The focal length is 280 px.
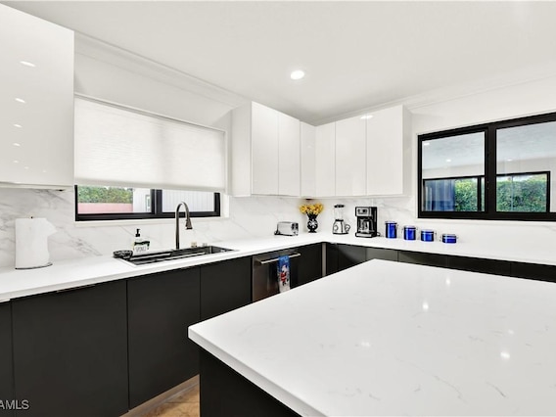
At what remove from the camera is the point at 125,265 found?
5.84 ft

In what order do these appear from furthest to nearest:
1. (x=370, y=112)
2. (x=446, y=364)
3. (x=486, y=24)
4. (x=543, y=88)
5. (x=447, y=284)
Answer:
(x=370, y=112)
(x=543, y=88)
(x=486, y=24)
(x=447, y=284)
(x=446, y=364)

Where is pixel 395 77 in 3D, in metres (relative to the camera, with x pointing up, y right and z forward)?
(1.21, 1.09, 2.60)

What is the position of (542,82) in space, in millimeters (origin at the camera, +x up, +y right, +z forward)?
(1107, 2328, 2477)

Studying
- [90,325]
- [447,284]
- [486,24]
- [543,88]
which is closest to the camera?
[447,284]

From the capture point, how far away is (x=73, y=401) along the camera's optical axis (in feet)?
4.78

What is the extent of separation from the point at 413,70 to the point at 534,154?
1.42m

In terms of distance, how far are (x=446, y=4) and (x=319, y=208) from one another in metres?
2.49

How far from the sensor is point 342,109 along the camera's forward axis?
11.2 ft

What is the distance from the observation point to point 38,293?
135cm

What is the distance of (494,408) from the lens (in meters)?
0.47

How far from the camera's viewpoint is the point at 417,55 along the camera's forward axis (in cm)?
221

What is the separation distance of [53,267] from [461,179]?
363 centimetres

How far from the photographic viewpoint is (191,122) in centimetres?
263

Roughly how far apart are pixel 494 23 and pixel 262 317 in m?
2.35

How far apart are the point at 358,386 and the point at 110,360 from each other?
161 cm

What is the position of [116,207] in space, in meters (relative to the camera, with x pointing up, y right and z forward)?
(0.01, -1.34, 2.30)

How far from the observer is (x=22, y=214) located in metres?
1.77

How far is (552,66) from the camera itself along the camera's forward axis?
2375mm

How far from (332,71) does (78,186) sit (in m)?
2.27

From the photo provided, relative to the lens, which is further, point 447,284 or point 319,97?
point 319,97

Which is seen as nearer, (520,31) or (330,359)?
(330,359)

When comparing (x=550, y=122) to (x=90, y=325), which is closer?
(x=90, y=325)
